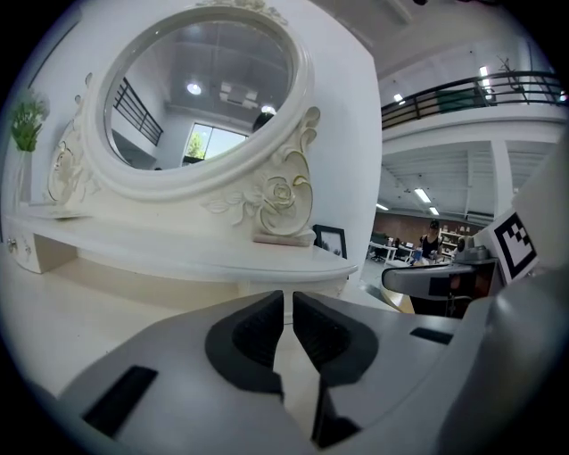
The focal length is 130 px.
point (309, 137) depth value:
0.27 metres
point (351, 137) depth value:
0.38 metres
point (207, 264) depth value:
0.12 metres
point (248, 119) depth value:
0.23 metres
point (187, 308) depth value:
0.15 metres
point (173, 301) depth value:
0.16 metres
